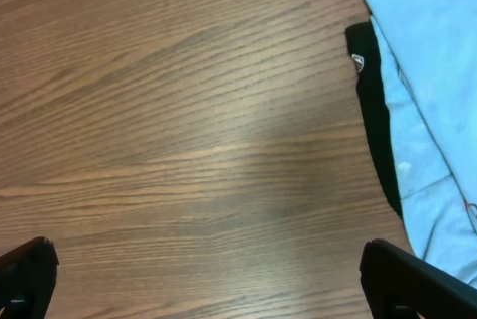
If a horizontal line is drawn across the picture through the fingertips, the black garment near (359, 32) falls above it.
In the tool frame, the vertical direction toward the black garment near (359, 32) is up.
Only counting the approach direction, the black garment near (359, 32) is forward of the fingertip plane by 232 mm.
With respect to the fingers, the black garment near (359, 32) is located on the right.
